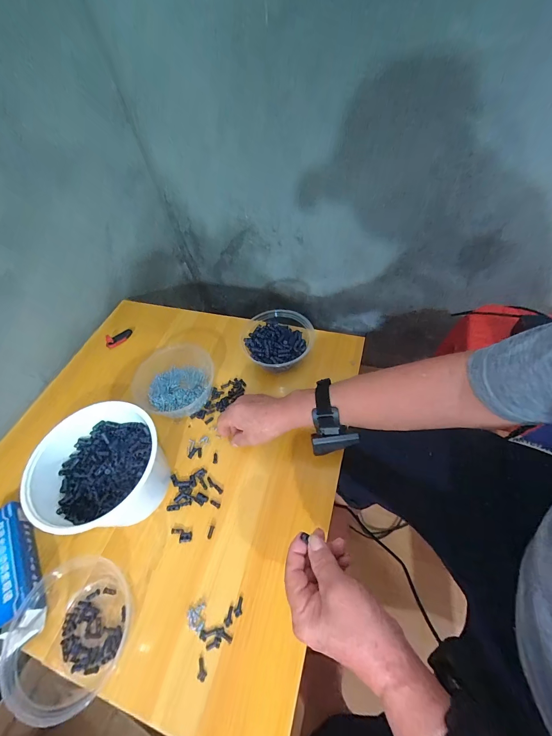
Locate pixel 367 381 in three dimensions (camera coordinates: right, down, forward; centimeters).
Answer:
(11.8, 1.7, 39.1)

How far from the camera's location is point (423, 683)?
0.758ft

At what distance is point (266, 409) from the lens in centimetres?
43.5

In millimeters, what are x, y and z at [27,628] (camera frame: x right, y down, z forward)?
(-304, 319, 371)

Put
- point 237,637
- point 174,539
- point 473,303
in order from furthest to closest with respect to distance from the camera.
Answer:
point 473,303, point 174,539, point 237,637

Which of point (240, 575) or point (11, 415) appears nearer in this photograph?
point (240, 575)

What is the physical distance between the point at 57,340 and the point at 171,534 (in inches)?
18.83

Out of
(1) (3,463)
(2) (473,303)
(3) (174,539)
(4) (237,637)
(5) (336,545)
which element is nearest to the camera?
(5) (336,545)

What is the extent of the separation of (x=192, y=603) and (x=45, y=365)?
0.530m

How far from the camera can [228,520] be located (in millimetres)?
435

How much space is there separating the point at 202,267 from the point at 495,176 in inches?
29.86

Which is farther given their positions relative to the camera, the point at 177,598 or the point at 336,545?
the point at 177,598

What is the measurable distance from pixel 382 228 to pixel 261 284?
41.6 centimetres

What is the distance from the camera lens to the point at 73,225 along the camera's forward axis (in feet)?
2.032

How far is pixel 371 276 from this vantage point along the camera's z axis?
0.844 meters

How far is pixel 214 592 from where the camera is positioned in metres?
0.386

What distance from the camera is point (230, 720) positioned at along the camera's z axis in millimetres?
321

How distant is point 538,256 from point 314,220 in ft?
1.876

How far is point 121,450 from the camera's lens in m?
0.420

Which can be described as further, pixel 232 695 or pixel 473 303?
pixel 473 303

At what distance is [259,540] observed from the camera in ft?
1.377

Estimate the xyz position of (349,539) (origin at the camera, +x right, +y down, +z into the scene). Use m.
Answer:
(0.196, 0.460, 0.810)

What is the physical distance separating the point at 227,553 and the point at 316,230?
72.1cm
